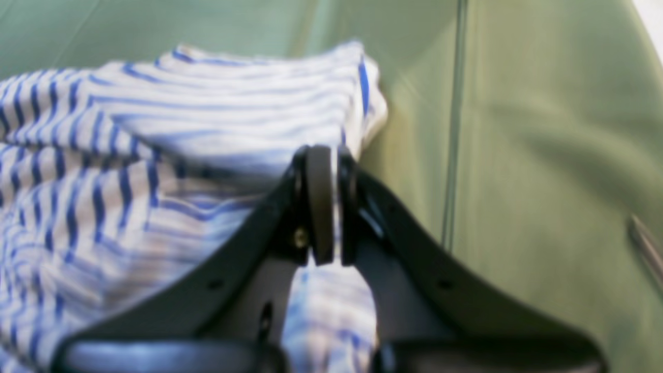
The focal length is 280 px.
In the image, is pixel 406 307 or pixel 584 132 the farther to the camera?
pixel 584 132

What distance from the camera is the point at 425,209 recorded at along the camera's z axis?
19.6 cm

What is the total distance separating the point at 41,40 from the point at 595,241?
0.525 meters

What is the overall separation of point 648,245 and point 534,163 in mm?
82

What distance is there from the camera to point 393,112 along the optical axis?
0.750 feet

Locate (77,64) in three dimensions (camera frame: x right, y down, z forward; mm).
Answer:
(-250, -120, 275)

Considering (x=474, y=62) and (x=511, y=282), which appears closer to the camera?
(x=511, y=282)

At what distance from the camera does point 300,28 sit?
27.4 cm

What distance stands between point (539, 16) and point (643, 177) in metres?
0.165

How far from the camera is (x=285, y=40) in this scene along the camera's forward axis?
0.269 meters

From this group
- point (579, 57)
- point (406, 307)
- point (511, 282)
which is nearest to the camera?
point (406, 307)

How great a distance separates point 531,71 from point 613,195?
0.114m

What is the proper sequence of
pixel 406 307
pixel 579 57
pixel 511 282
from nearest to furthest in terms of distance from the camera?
pixel 406 307 → pixel 511 282 → pixel 579 57

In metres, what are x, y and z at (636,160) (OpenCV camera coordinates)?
(0.217, -0.019, 0.199)

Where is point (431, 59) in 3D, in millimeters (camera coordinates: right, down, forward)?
(86, -111, 247)

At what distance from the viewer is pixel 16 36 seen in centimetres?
29.7

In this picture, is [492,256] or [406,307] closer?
[406,307]

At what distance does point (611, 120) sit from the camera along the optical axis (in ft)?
0.697

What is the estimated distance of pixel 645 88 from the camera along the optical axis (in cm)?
22.1

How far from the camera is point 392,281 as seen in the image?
0.236ft

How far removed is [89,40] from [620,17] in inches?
20.15

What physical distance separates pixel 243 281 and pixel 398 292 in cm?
3.6

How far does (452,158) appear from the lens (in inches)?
8.24
